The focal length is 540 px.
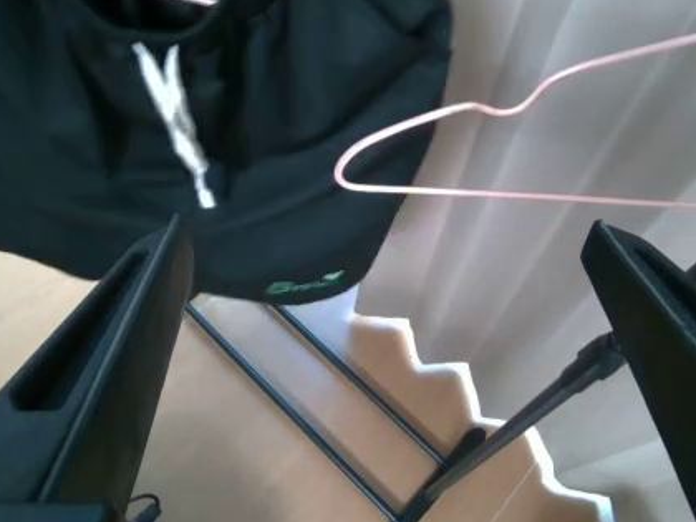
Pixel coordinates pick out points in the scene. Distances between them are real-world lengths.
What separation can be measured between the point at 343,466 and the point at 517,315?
48.3 cm

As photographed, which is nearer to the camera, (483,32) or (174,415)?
(483,32)

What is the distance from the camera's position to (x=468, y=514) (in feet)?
3.62

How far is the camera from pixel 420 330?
1256mm

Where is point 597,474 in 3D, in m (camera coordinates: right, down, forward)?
(0.501, 0.430, 1.059)

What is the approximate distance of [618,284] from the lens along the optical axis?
14.0 cm

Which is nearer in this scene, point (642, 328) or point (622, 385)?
point (642, 328)

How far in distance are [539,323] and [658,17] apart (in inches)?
22.26

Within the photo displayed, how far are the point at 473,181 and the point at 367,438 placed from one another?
24.49 inches

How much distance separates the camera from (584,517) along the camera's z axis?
3.672ft

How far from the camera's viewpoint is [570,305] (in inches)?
33.49

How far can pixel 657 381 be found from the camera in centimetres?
12.4

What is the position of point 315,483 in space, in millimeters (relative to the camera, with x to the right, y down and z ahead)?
(-68, 467, 1113)

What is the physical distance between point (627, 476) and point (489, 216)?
0.57 metres

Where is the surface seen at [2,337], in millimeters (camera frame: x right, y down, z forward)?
(-790, 174, 1204)

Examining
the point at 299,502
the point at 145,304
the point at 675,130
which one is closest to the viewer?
the point at 145,304

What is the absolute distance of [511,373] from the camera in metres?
1.08

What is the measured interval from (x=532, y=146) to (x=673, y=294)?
2.055 feet

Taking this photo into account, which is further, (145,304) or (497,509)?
(497,509)

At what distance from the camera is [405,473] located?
3.710ft

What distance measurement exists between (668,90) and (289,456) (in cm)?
95.5

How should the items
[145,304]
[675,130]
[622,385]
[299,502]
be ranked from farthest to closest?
[299,502]
[622,385]
[675,130]
[145,304]

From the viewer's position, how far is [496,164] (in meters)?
0.78
